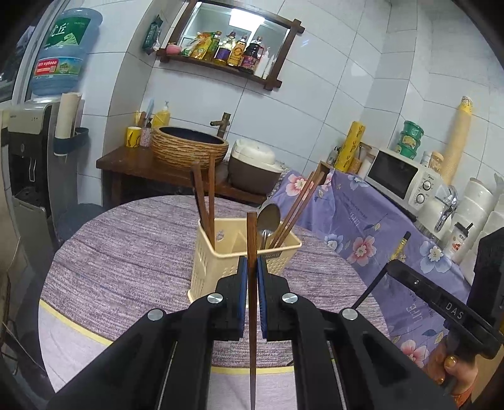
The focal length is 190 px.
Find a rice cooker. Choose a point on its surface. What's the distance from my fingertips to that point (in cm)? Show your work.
Where the fingertips would meet: at (252, 262), depth ≈ 13.1 cm
Rice cooker: at (255, 167), depth ≈ 74.9 cm
Ahead = object depth - fingertip depth = 74.9 - 13.1 = 61.8 cm
Right of the fingertips ≈ 1.3 cm
Down from the fingertips ≈ -20.8 cm
Distance = √(ahead² + right² + down²) = √(61.8² + 1.3² + (-20.8)²) = 65.2 cm
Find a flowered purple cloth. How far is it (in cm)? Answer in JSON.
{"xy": [378, 221], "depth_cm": 77.8}
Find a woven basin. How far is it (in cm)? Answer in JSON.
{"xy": [189, 145], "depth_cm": 71.0}
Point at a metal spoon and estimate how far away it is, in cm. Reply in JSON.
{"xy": [268, 221], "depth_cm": 29.8}
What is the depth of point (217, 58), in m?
0.801
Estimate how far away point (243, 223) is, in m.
0.291
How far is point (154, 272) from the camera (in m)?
0.313
